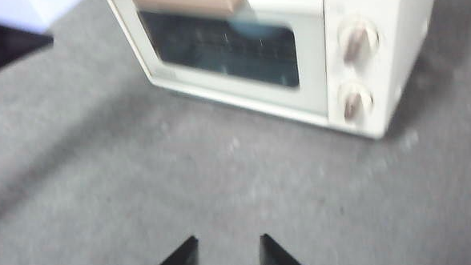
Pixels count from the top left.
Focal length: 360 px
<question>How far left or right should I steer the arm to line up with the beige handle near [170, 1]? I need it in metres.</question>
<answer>left 0.060 m</answer>
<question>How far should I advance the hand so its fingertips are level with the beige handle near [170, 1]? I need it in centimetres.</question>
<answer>31.1 cm</answer>
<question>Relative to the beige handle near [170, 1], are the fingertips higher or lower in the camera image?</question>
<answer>lower</answer>
